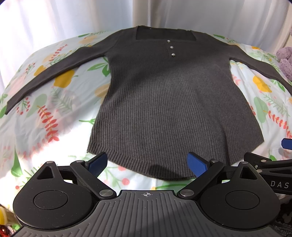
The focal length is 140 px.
Depth-wise, which is further back, pixel <102, 71> or the floral sheet at <54, 113>?
pixel <102, 71>
Let me check the distance from the floral sheet at <54, 113> to the dark grey ribbed long-sleeved sweater at <164, 101>. Give it in mm.
253
From the camera, how far is the dark grey ribbed long-sleeved sweater at <164, 101>, in mm?
270
Given pixel <248, 100> and pixel <65, 169>, return the one farther from the camera.
pixel <248, 100>
Check whether pixel <215, 53> lies at a greater depth than pixel <141, 96>.
Yes.
Say the depth of pixel <162, 44>. Give it in mm.
391
What is the distance between the camera and pixel <119, 141>, in mm?
231
I'd like to know the distance between pixel <65, 169> and pixel <141, 96>. Give it in mm.
221
